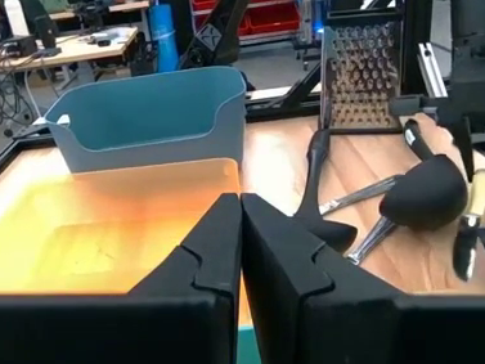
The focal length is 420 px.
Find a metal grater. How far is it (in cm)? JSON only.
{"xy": [360, 67], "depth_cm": 65.9}
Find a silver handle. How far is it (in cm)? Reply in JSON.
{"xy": [384, 228], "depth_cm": 44.7}
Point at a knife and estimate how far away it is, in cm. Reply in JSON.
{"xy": [463, 255], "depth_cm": 37.9}
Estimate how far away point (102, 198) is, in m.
0.53
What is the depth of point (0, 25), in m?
2.90
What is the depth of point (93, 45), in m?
2.37
